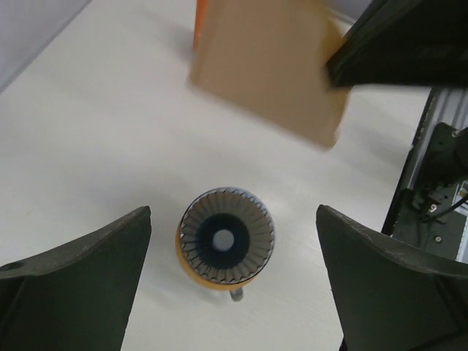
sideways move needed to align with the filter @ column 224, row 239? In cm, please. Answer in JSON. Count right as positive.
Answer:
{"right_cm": -1.2}
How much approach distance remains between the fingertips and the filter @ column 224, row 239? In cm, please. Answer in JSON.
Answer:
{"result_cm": 8.5}
